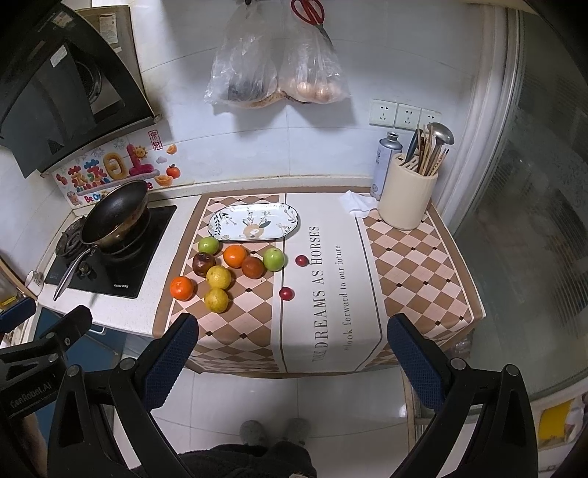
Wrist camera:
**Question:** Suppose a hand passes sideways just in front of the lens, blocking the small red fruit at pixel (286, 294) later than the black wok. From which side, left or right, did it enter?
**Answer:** Left

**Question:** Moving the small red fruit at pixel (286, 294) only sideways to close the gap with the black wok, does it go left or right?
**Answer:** Left

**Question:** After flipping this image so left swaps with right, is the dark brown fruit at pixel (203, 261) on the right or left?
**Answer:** Right

